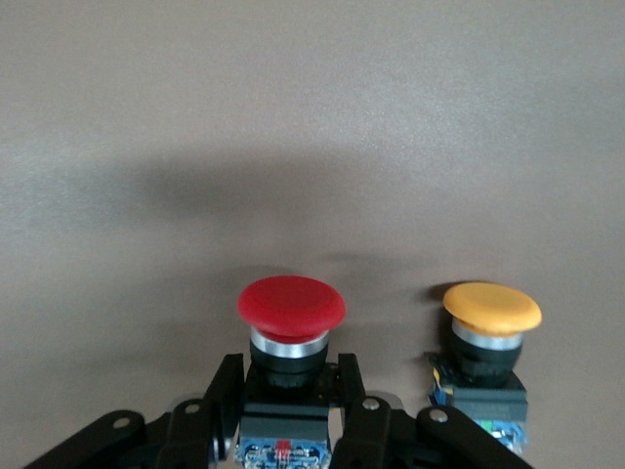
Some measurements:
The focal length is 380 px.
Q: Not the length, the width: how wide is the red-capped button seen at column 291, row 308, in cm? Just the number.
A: 4.0
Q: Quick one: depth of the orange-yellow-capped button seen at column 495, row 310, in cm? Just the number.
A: 15.9
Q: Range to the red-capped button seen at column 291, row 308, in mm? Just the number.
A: 139
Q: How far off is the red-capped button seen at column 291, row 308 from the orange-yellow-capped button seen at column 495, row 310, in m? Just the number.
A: 0.088
